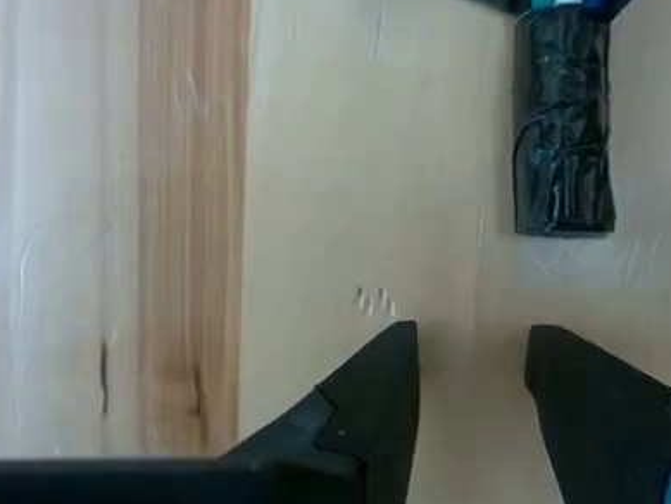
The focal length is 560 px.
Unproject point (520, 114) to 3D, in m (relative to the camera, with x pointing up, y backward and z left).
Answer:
(0.026, -0.100, -0.034)

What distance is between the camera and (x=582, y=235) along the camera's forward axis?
97 mm

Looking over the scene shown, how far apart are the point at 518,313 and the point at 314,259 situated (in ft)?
0.14

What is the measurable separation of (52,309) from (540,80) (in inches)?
4.10

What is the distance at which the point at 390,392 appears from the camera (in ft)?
0.24

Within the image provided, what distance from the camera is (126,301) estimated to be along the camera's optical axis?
11.9 cm

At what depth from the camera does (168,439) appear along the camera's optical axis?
11.7cm

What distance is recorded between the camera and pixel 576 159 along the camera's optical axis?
0.09m

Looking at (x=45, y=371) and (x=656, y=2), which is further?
(x=45, y=371)

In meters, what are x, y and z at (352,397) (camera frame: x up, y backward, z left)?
(-0.019, -0.072, -0.002)

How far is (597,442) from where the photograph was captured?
7.0 cm

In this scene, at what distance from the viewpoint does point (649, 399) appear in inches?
2.60

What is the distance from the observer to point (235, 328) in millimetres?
115

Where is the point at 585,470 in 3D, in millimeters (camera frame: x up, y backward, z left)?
(-31, -74, -35)

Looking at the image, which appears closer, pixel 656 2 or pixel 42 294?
pixel 656 2

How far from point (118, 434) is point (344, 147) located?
0.07 meters

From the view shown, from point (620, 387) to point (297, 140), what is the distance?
2.88 inches

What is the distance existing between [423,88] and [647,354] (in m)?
0.07

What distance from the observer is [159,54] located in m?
0.12

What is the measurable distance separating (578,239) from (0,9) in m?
0.12
